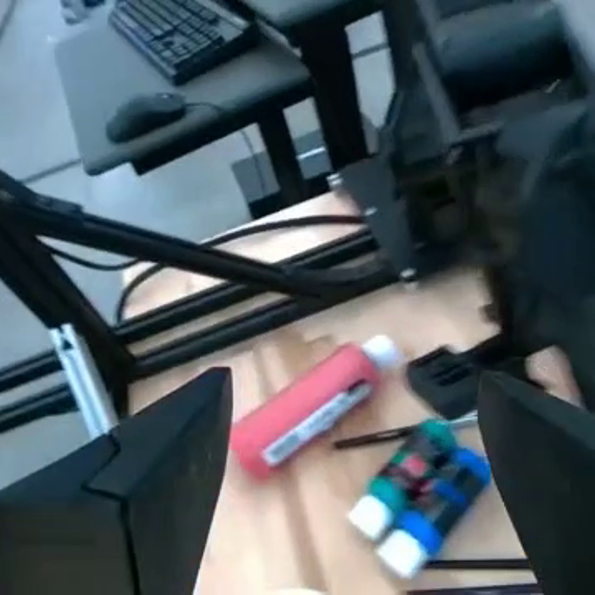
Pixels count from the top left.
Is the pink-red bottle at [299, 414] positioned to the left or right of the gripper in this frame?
The side of the gripper that the pink-red bottle at [299, 414] is on is the left.

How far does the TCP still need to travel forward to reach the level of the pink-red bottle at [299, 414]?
Projected onto the approach axis, the distance from the fingertips to the pink-red bottle at [299, 414] comes to 11.0 in.

